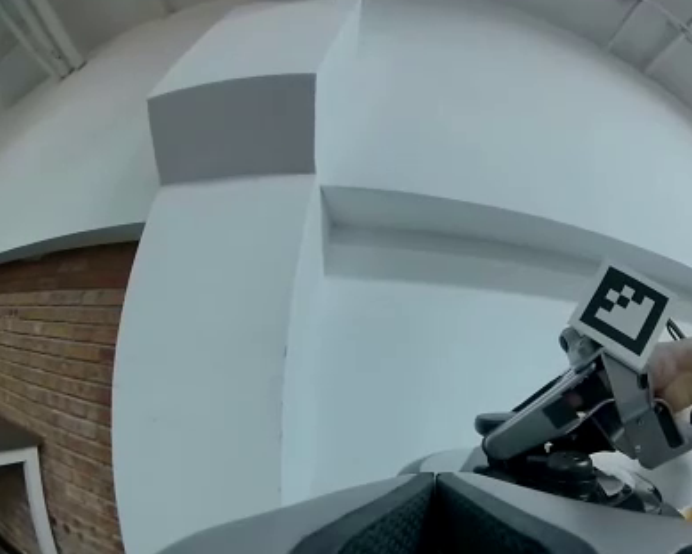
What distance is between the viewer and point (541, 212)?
21.13 inches

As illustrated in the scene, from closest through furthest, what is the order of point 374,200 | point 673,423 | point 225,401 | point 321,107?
point 673,423, point 225,401, point 321,107, point 374,200

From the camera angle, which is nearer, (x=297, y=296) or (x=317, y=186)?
(x=297, y=296)

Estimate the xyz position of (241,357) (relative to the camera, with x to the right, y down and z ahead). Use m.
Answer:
(-0.184, 0.129, 0.457)

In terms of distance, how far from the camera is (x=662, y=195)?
1.806ft

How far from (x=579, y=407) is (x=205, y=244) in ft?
2.073

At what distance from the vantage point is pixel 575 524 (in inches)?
1.35

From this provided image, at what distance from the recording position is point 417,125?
0.651m

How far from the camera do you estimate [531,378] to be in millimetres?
538

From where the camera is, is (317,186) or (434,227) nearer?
(317,186)

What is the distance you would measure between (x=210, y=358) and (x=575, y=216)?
33.97 inches

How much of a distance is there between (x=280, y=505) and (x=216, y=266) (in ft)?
1.435

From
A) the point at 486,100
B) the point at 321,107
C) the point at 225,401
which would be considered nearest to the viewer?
the point at 225,401

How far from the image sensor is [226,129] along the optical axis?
1.844ft

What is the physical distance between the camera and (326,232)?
27.27 inches

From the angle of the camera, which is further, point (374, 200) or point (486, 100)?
point (486, 100)

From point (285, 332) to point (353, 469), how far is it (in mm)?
360

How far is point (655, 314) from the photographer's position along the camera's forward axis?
104 millimetres

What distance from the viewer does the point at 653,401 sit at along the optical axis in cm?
9.4

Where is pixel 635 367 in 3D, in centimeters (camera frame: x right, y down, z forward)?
(18.1, 4.9, 10.0)

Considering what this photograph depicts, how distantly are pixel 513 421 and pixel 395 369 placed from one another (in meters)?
0.456

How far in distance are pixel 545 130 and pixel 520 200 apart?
0.329 m

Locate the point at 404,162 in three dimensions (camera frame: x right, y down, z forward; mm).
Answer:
(121, -263, 606)
